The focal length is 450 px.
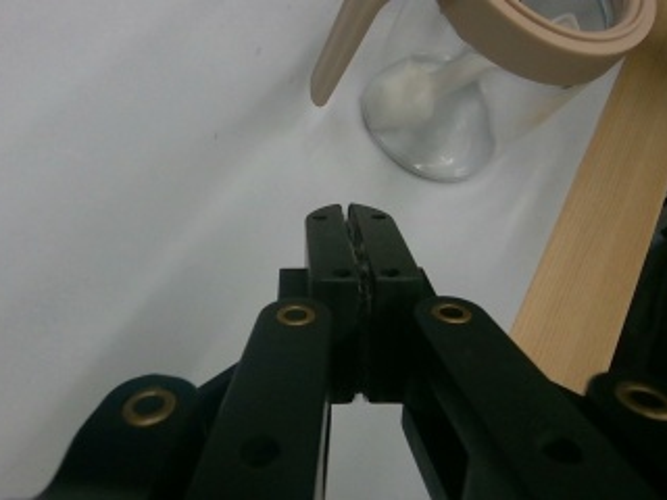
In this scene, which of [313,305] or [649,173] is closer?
[313,305]

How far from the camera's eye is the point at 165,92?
0.664ft

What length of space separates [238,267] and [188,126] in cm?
6.9

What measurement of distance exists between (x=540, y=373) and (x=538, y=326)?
0.630 ft

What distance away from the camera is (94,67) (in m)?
0.197

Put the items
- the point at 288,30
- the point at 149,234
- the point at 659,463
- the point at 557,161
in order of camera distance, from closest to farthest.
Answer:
the point at 659,463
the point at 149,234
the point at 288,30
the point at 557,161

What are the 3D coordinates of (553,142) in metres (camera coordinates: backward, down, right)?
(-0.263, -0.061, 0.125)

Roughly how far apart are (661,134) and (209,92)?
0.969 ft

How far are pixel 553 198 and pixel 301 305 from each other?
0.699ft

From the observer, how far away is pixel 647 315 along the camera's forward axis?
0.289 m

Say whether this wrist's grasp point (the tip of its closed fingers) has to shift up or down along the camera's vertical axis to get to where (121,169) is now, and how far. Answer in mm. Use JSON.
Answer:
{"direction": "up", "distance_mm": 29}

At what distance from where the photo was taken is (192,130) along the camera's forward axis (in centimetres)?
20.0

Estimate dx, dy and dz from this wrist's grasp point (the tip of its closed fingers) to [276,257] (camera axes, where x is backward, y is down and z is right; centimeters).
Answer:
(-8.5, 0.8, -2.4)

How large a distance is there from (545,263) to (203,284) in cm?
18.2

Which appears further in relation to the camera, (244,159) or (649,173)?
(649,173)

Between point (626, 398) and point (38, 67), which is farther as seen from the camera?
point (38, 67)

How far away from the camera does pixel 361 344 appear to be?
3.44 inches

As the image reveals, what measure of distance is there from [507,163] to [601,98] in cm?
9.7

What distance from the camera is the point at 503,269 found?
0.226 m

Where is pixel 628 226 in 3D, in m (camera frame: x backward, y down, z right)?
(-0.278, -0.014, 0.177)

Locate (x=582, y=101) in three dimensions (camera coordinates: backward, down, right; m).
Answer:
(-0.285, -0.092, 0.153)

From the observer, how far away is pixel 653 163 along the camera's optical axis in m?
0.300

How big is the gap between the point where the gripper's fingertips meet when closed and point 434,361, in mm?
47

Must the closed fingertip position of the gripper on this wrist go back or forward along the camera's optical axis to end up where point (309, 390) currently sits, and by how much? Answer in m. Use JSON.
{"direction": "back", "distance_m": 0.048}

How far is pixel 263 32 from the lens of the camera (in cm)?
22.9

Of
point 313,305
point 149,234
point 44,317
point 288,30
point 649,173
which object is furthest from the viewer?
point 649,173

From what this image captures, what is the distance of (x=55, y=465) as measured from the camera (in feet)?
0.481
